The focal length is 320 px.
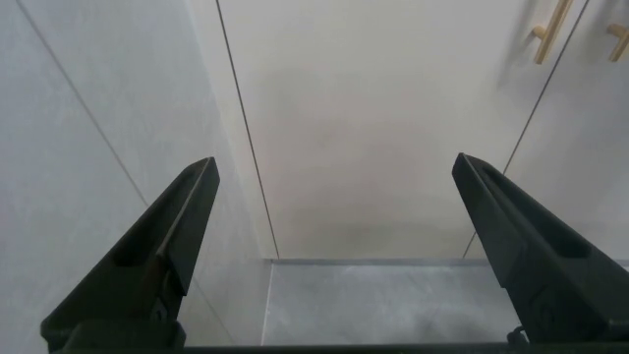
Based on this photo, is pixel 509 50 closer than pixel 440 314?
Yes

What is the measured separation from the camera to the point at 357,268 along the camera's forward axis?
782 millimetres

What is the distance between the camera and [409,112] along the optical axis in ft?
1.48

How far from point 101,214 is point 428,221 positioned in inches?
21.76

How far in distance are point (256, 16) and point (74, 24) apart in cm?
22.6

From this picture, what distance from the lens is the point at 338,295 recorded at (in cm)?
74.2

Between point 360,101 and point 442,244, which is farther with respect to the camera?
point 442,244

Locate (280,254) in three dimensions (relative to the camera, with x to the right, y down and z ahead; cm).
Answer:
(-7.1, 15.5, 68.8)

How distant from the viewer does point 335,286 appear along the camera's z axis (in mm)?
755

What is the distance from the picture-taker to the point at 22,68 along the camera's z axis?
14.7cm

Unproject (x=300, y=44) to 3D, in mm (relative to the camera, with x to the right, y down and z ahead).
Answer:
(-16, -164, 384)

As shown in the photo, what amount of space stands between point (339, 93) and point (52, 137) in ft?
1.08

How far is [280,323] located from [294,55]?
56.9cm

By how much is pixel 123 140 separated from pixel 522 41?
17.35 inches

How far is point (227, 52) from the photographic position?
386 millimetres

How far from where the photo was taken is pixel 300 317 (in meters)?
0.72

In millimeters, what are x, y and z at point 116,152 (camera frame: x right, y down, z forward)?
(-132, -19, 212)

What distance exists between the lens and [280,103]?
17.45 inches

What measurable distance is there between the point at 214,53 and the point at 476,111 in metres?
0.36

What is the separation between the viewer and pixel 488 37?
37.9cm
